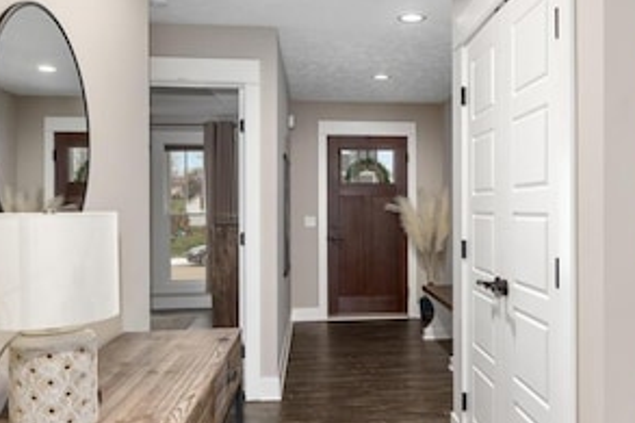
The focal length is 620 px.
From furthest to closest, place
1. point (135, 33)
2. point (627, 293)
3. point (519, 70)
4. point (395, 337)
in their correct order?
1. point (395, 337)
2. point (135, 33)
3. point (519, 70)
4. point (627, 293)

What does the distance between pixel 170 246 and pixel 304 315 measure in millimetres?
2200

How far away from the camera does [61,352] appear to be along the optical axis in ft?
4.40

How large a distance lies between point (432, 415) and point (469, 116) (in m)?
1.78

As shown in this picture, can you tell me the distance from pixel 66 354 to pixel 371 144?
18.5 ft

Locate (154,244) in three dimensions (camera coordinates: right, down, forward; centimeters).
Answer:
(-191, 39, 774)

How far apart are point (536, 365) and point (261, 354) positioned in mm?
2299

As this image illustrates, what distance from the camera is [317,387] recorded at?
13.9 feet

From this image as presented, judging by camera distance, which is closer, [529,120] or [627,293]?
[627,293]

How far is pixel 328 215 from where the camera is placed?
6.73 meters

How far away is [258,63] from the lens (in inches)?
155

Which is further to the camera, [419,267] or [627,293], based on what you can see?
[419,267]

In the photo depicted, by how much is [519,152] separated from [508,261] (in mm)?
430

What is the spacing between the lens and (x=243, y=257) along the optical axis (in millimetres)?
4039

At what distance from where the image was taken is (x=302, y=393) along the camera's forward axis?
13.4ft

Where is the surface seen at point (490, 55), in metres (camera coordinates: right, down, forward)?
(0.74, -0.66, 2.53)

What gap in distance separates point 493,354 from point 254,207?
194 centimetres

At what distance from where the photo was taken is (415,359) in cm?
487

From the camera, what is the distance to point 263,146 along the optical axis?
399 centimetres

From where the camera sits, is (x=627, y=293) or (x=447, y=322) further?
(x=447, y=322)

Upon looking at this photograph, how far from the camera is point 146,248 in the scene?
9.24ft

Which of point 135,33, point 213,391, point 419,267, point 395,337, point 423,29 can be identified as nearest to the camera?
point 213,391

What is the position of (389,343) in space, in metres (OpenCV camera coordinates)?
(0.66, 1.18, 5.43)
